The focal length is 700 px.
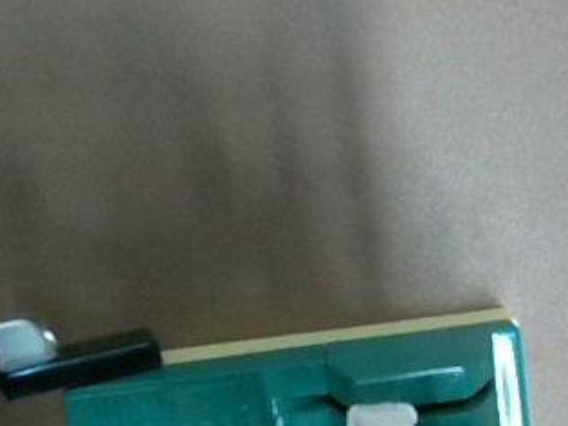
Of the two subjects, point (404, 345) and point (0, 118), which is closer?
point (404, 345)

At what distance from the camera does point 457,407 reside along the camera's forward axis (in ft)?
0.52

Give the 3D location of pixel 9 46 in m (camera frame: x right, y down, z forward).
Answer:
(-0.075, -0.046, 0.208)

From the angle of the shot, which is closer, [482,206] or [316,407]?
[316,407]

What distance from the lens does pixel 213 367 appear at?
18.6cm

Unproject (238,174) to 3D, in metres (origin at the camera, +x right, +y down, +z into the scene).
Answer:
(-0.012, -0.011, 0.205)

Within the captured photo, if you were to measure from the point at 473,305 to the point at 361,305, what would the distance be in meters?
0.03

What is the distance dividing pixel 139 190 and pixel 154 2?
0.05 meters

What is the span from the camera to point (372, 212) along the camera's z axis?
0.664 feet

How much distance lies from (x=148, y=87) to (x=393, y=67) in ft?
0.23

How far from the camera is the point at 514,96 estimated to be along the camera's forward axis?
0.647ft

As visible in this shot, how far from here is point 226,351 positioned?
20.0 cm

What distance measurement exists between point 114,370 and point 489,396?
9.6cm

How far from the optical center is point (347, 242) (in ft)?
0.67

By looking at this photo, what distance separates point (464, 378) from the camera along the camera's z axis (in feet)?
0.52

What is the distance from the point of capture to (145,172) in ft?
0.68

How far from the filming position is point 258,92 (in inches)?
8.00

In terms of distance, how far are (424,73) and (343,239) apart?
53mm

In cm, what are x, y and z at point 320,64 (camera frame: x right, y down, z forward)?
(1.1, -4.2, 20.1)

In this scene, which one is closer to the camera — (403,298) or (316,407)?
(316,407)

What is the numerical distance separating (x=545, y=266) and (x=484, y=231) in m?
0.02
